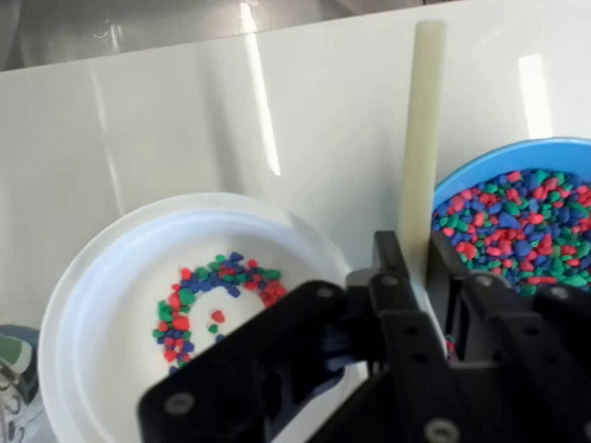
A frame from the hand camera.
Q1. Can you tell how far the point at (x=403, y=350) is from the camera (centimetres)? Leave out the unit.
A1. 9.0

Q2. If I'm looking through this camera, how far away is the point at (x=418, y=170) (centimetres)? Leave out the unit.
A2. 14.9

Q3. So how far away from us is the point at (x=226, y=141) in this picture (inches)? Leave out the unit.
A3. 10.4

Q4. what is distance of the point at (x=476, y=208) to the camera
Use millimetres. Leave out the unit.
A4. 228

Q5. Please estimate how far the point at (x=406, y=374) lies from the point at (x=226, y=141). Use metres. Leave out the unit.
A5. 0.206

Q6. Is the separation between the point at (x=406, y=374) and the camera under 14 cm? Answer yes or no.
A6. Yes

